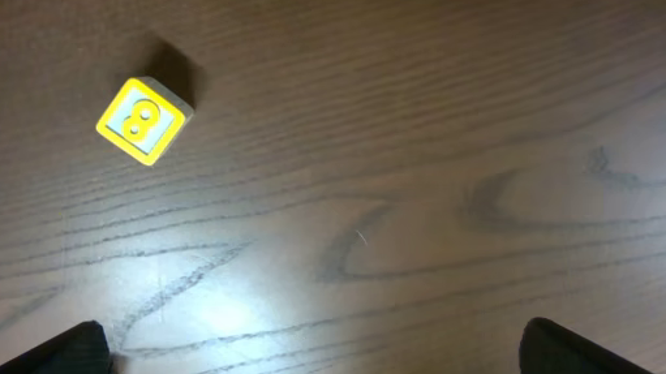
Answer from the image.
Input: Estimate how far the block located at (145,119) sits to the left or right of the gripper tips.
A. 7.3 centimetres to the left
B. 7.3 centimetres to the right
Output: A
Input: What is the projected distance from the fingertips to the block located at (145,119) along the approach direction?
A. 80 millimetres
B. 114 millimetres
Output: B
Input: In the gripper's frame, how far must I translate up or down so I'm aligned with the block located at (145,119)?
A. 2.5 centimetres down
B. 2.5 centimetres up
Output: B
